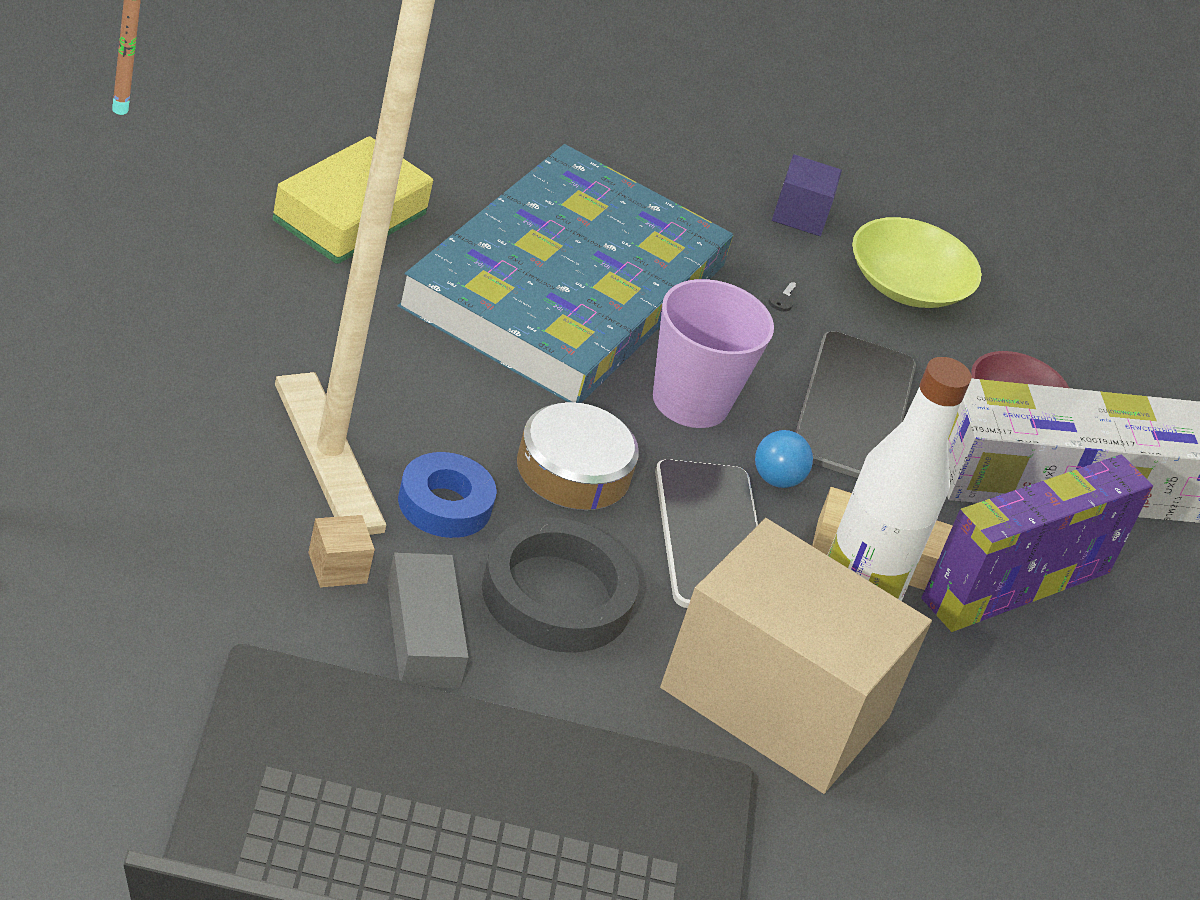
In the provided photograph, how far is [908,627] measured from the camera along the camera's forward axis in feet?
5.347

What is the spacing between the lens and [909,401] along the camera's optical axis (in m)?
1.967

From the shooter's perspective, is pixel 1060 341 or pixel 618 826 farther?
pixel 1060 341

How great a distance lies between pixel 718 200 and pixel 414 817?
75.6 cm

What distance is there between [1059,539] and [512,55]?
0.721 meters

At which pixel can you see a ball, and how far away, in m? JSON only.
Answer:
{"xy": [784, 459], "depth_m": 1.828}

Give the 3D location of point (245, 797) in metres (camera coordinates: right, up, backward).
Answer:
(-0.217, -0.212, -1.520)

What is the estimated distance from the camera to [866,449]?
1899 mm

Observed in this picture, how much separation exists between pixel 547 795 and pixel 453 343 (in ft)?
1.472

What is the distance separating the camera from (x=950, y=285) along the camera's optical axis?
2.083m

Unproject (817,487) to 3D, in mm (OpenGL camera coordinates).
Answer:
(163, -28, -1867)

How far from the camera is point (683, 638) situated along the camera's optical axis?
64.70 inches

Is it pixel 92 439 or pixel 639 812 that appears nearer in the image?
pixel 639 812

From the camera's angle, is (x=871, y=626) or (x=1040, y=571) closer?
(x=871, y=626)

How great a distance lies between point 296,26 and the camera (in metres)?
2.166

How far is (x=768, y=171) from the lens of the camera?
2.160 m

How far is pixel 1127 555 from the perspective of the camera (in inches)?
74.29

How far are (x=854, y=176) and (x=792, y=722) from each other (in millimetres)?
705
